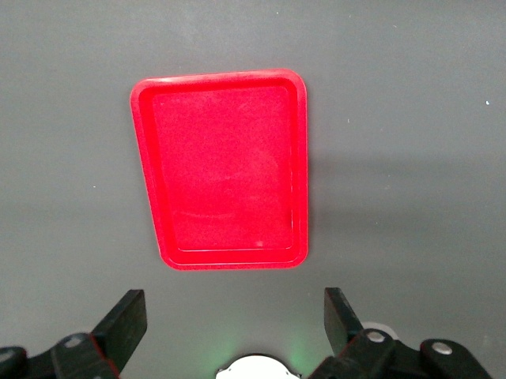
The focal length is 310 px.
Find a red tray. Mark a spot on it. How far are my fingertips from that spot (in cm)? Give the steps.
Where the fingertips would meet: pixel (236, 308), depth ≈ 16.4 cm
Red tray: pixel (142, 158), depth ≈ 49.2 cm
Ahead = object depth − fingertip depth = 49.2 − 16.4 = 32.8 cm
Right of the fingertips ≈ -17.1 cm
Down from the fingertips ≈ -11.8 cm
Straight-line distance = √(ahead² + right² + down²) = √(32.8² + (-17.1)² + (-11.8)²) = 38.8 cm
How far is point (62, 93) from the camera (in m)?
0.488
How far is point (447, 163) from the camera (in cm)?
49.4
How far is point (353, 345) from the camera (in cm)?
10.1
